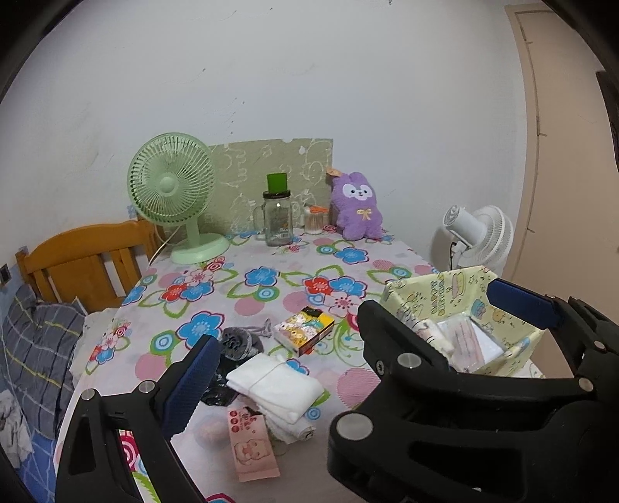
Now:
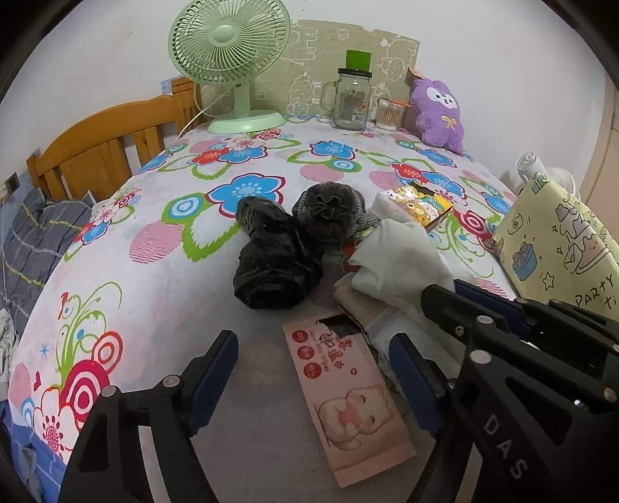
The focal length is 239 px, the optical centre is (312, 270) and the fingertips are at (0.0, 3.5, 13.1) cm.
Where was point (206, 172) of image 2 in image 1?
[173, 310]
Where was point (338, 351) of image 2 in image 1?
[249, 422]
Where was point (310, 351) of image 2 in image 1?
[236, 420]
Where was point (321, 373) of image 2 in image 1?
[239, 430]
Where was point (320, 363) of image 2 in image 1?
[239, 426]
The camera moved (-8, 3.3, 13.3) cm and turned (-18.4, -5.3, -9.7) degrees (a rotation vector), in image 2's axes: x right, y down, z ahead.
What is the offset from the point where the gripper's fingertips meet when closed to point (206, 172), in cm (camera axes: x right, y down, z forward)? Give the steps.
Same point in image 1: (173, 310)
Lens distortion: too large to triangulate
Depth: about 27.0 cm
Right of the camera: about -13.8 cm
Down from the camera: about -12.8 cm
Offset = (right, down, depth) - fingertips = (-13.8, -12.8, 27.0) - (0.0, 3.5, 13.1) = (-13.8, -16.3, 13.9) cm
If I closed now, would that point be between the fingertips? no
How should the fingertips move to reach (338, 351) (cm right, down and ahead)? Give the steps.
Same point in image 1: (249, 422)
Lens distortion: too large to triangulate
Depth: about 11.9 cm
Right of the camera: about 1.4 cm
Down from the camera: about 4.2 cm
Offset = (right, down, depth) - fingertips = (1.4, 4.2, 11.9) - (0.0, 3.5, 13.1) = (1.4, 0.7, -1.2) cm
If I closed now, would that point be between the fingertips? yes
